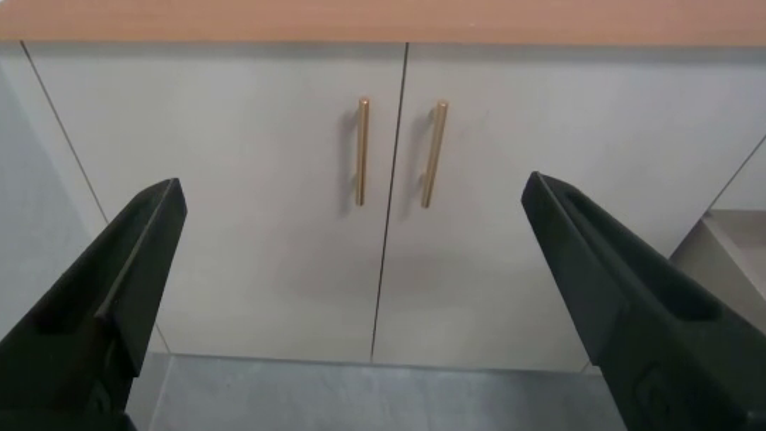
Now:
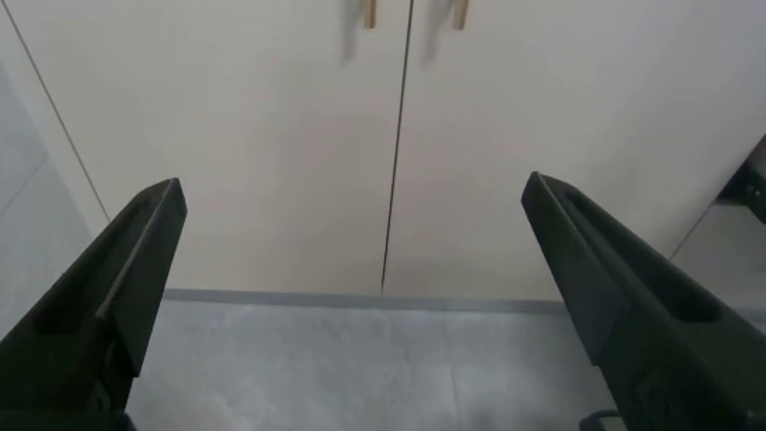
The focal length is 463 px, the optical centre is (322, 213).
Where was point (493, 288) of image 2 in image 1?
[462, 358]
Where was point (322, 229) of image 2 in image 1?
[321, 317]
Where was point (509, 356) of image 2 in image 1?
[476, 410]
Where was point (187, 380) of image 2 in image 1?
[206, 430]
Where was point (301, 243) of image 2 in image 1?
[304, 326]
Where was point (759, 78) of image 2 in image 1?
[653, 230]
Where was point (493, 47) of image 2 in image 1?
[453, 209]
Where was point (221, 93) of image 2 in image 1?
[244, 232]
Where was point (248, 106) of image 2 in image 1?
[265, 240]
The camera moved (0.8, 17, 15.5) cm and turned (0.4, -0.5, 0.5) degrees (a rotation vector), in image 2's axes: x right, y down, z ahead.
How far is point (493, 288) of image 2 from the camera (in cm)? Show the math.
Same point in image 1: (462, 358)
Lens distortion: small
Without the rotation = (462, 358) rotated by (-0.4, 0.5, -0.5) degrees = (468, 361)
Disparity in y = 361 - 288 = 73 px
Pixels from centre = 361 - 213 = 148 px
Depth = (focal length * move down - pixels from centre * move ahead) / disparity = (463 * 17 - 148 * 15.5) / 73 = (7871 - 2294) / 73 = 5577 / 73 = 76.4 cm
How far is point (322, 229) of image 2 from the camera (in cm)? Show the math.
Same point in image 1: (321, 317)
Lens distortion: small
Without the rotation = (321, 317) rotated by (-0.4, 0.5, -0.5) degrees = (326, 320)
Disparity in y = 320 - 229 = 91 px
Pixels from centre = 320 - 213 = 107 px
Depth = (focal length * move down - pixels from centre * move ahead) / disparity = (463 * 17 - 107 * 15.5) / 91 = (7871 - 1658.5) / 91 = 6212.5 / 91 = 68.3 cm
